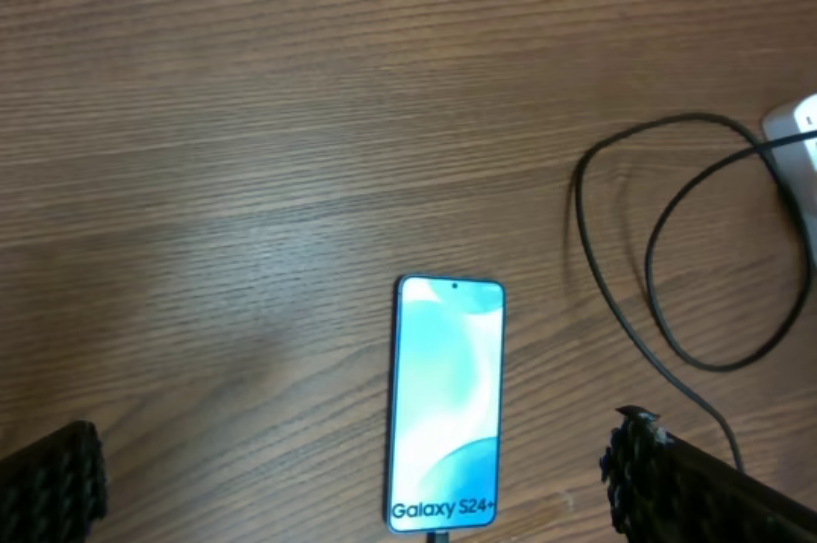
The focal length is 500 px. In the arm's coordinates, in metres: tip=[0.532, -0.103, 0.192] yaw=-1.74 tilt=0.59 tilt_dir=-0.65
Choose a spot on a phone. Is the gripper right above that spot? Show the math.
Phone: pixel (450, 313)
Where the gripper would land: (236, 352)
Error right in the image ≈ 0.130 m
Error up in the image ≈ 0.023 m
Image right, in the arm's axes = (cos(yaw), sin(yaw)) = (cos(-1.74), sin(-1.74)) = (-0.168, -0.986)
Image up, in the arm's axes = (-sin(yaw), cos(yaw)) = (0.986, -0.168)
Move = error right × image right + error up × image up = 0.130 × (-0.168, -0.986) + 0.023 × (0.986, -0.168) = (0.001, -0.132) m
New position = tip + move = (0.532, -0.103) + (0.001, -0.132) = (0.533, -0.235) m
Distance to move = √(0.001² + (-0.132)²) = 0.132 m
Lined up (within 0.02 m)? 0.132 ≥ 0.02, so no
